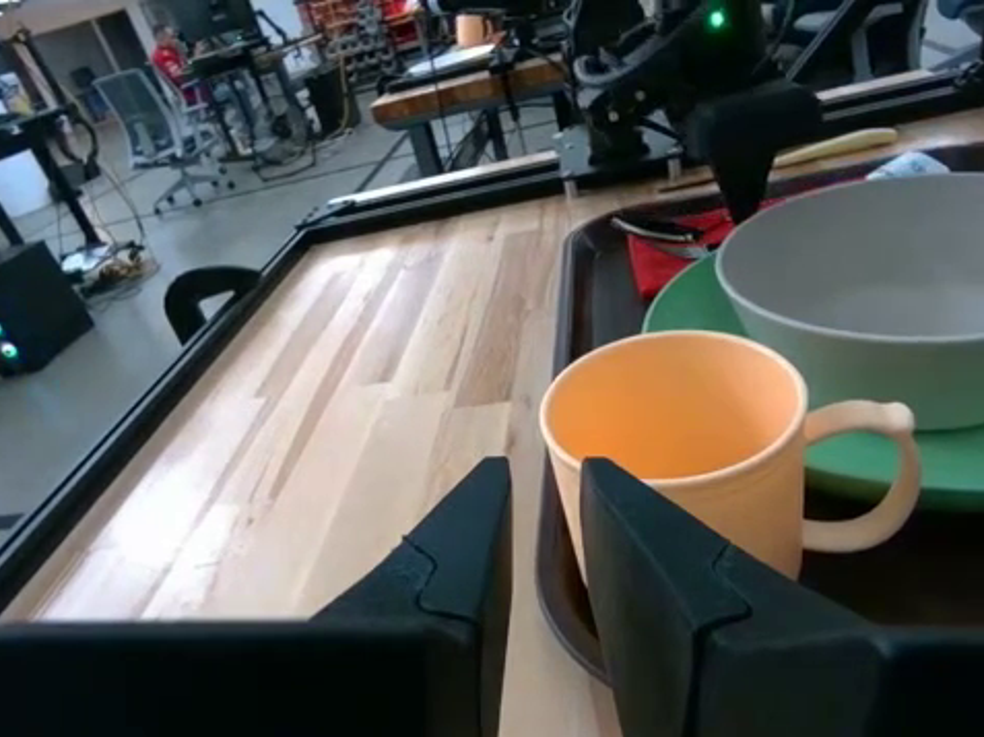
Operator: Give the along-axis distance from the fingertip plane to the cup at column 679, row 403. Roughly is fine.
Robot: 0.14 meters
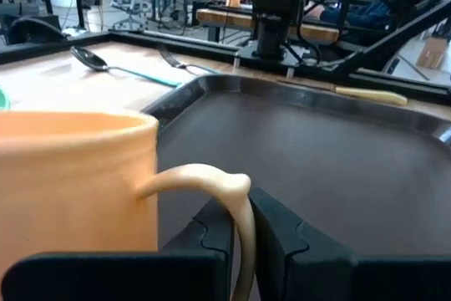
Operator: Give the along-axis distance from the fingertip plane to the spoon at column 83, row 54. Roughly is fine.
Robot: 0.36 meters
